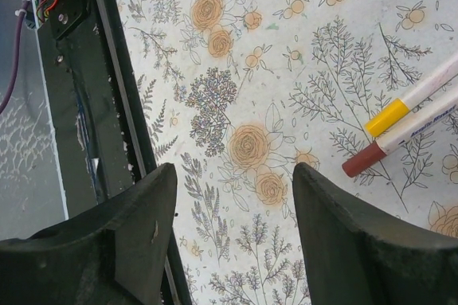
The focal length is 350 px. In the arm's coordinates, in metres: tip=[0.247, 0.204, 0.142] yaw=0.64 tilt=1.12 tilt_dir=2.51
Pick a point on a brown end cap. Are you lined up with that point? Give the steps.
Brown end cap: at (372, 154)
Spot straight below the gripper: (329, 175)
Offset right in the image ≈ 0.034 m
Offset up in the image ≈ 0.014 m
Image right, in the arm's axes = (cos(yaw), sin(yaw)) = (cos(0.64), sin(0.64)) = (0.802, 0.597)
Image up, in the arm's axes = (-sin(yaw), cos(yaw)) = (-0.597, 0.802)
Move = offset right * image right + offset up * image up = 0.034 * (0.802, 0.597) + 0.014 * (-0.597, 0.802) = (0.019, 0.032) m
Target = tip + move = (0.247, 0.204) + (0.019, 0.032) = (0.266, 0.236) m
Distance to move = sqrt(0.019^2 + 0.032^2) = 0.037 m
Lined up (within 0.02 m)? 0.037 >= 0.02, so no
